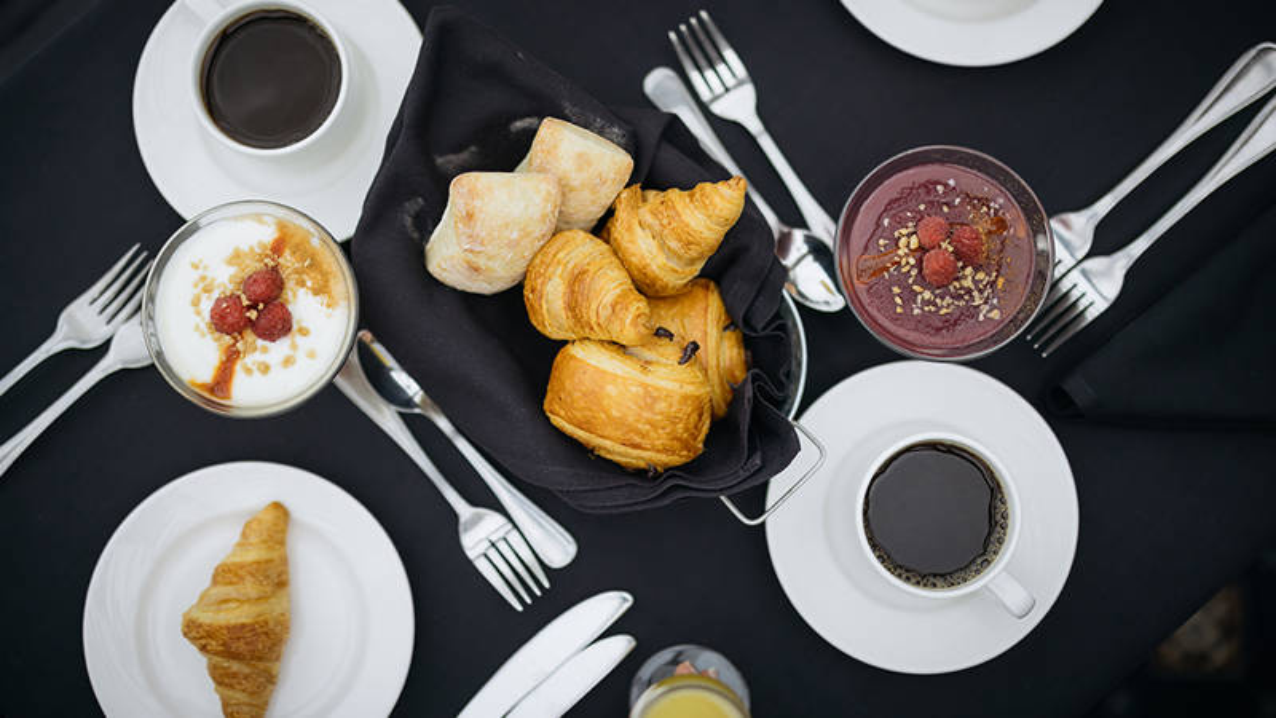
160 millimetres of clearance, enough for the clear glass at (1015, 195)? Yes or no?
Yes.

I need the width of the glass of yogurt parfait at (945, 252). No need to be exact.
Around 103 millimetres.

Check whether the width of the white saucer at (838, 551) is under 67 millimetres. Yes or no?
No.

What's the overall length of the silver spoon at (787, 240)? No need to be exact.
Around 156 millimetres.

